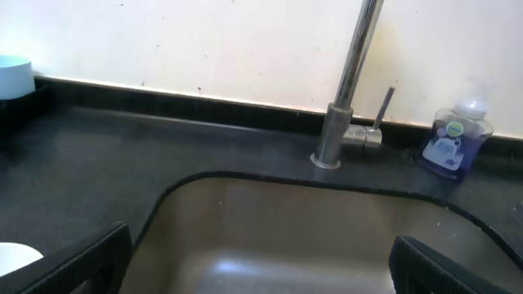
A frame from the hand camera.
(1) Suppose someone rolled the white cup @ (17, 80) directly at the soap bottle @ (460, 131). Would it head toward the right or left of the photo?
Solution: right
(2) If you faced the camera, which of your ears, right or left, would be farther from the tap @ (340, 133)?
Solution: right
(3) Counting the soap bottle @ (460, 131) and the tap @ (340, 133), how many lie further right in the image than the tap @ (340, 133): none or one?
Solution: one
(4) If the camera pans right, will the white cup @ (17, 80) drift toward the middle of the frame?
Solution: no
